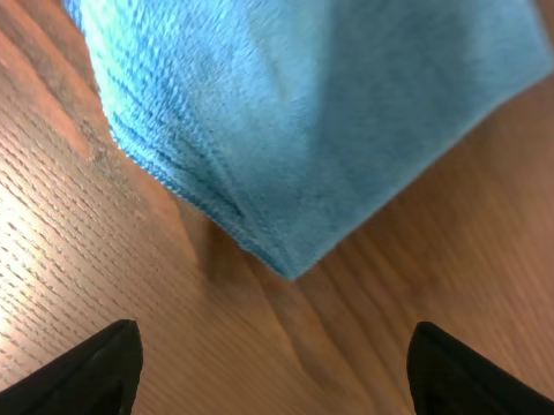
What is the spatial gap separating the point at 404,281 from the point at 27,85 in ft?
0.625

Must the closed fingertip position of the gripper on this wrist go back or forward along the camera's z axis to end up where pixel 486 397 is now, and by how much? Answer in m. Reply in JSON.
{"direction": "back", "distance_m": 0.033}

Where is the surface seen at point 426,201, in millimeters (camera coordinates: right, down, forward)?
(76, -3, 193)

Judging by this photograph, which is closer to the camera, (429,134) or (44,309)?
(44,309)

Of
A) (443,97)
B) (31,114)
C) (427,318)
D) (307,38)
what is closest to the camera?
(31,114)

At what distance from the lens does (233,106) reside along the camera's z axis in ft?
0.486

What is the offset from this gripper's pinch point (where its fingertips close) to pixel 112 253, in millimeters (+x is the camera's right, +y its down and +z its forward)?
(-65, -15, 58)

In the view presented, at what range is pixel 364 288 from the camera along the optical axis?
19.3cm

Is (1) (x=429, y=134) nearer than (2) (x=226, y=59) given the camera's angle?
No

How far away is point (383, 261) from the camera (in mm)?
193

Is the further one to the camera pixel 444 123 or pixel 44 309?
pixel 444 123

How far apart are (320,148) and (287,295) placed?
0.072 metres

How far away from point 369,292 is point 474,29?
0.139 metres

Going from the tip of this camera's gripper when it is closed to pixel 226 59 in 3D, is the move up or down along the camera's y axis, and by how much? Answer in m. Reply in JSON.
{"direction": "up", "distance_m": 0.091}

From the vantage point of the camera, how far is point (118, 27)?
0.131 metres

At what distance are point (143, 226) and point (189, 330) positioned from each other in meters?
0.053

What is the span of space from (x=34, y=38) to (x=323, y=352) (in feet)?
0.608

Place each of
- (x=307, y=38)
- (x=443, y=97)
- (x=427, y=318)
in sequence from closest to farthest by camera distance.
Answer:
(x=307, y=38), (x=443, y=97), (x=427, y=318)

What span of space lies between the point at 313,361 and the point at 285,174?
3.96 inches

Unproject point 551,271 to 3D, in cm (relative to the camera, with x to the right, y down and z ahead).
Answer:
(16.9, 3.9, 23.1)

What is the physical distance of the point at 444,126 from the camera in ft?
0.611

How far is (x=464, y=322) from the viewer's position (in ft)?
0.716

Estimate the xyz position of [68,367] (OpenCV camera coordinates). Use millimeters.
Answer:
(-38, 29, 67)

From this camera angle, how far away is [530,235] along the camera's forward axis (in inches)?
8.63

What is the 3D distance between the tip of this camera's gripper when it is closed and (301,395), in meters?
0.121

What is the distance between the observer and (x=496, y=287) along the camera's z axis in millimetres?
220

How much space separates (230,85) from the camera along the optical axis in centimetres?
14.7
